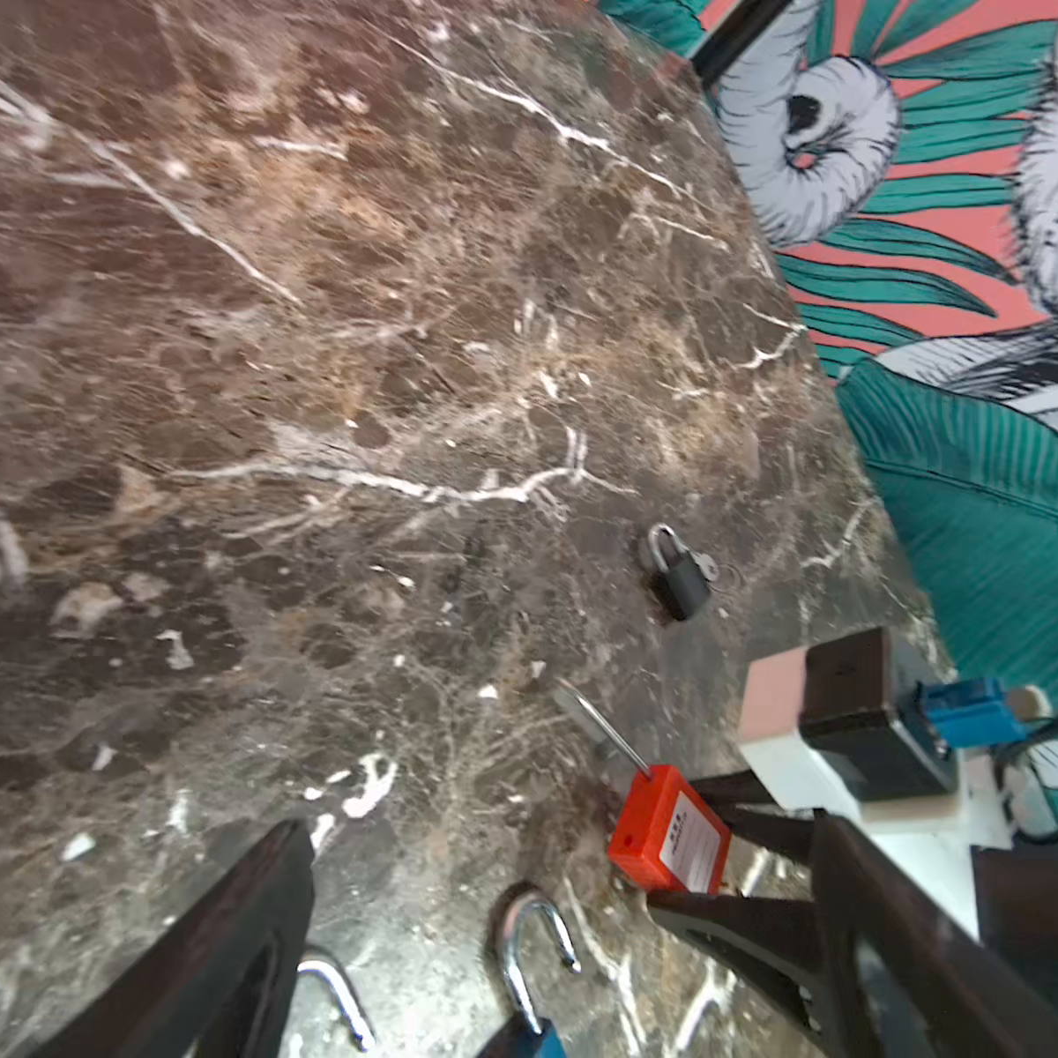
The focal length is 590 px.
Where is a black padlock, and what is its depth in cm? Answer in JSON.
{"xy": [682, 570], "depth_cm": 33.3}
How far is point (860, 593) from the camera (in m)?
0.493
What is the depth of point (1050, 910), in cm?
17.0
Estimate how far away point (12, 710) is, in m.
0.155
